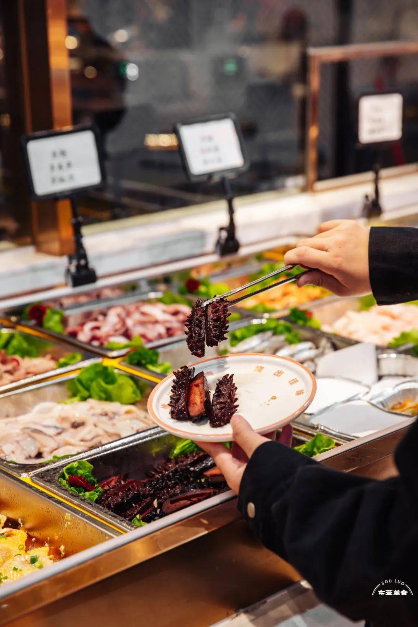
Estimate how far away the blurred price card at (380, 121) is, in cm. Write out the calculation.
Edges: (381, 94), (381, 142)
Real span ~ 30.7 cm
Apparent span = 142 - 94 = 48 px
Focal length ~ 770 px
Distance = focal length * real span / apparent span = 770 * 30.7 / 48 = 492.5 cm
